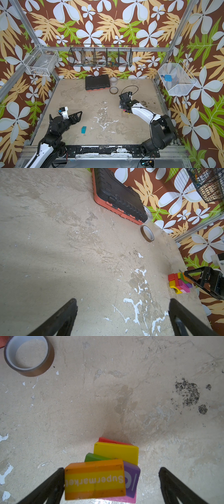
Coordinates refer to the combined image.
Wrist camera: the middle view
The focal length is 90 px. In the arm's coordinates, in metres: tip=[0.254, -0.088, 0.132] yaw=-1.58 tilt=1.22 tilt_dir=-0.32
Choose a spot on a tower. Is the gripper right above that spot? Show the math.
Tower: pixel (179, 282)
Spot straight below the gripper: (79, 315)
Offset right in the image ≈ 0.376 m
Offset up in the image ≈ 0.119 m
Image right, in the arm's axes = (cos(yaw), sin(yaw)) = (cos(-1.58), sin(-1.58)) = (-0.009, -1.000)
Image up, in the arm's axes = (-sin(yaw), cos(yaw)) = (1.000, -0.009)
Move = offset right × image right + offset up × image up = 0.376 × (-0.009, -1.000) + 0.119 × (1.000, -0.009) = (0.116, -0.377) m
New position = tip + move = (0.254, -0.088) + (0.116, -0.377) = (0.370, -0.465) m
Length of the move = √(0.116² + (-0.377)²) = 0.394 m
Lined up (within 0.02 m)? 0.394 ≥ 0.02, so no
